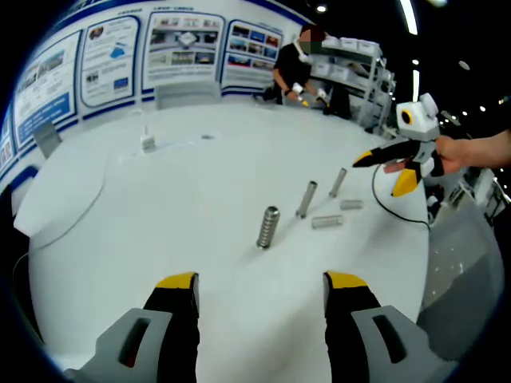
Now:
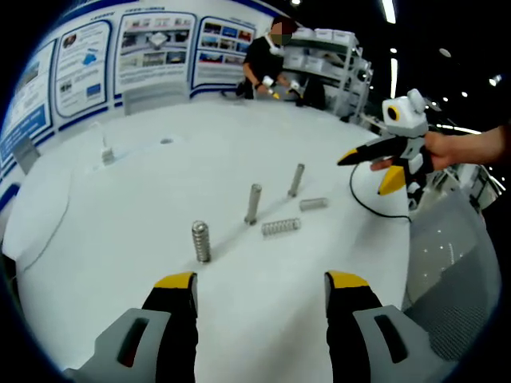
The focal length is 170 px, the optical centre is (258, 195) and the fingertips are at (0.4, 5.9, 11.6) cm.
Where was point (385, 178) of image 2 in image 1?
[398, 180]
